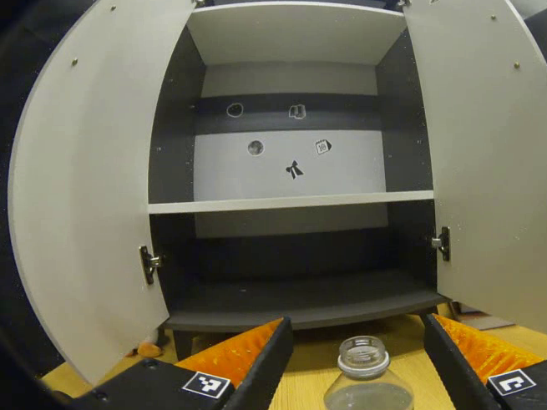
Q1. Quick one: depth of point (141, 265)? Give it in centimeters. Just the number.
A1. 32.7

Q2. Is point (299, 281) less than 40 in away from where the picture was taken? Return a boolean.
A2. True

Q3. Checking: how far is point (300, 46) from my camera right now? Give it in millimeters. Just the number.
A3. 552

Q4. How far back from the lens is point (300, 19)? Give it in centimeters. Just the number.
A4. 44.2

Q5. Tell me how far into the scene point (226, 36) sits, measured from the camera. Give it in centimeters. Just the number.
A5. 50.2

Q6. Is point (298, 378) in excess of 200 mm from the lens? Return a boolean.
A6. True

